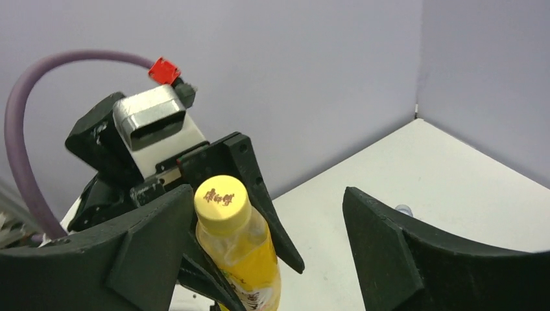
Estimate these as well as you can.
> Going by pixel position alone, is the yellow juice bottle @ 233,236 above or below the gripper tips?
Below
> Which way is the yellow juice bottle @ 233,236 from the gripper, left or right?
Left
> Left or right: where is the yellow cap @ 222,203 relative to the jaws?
Left
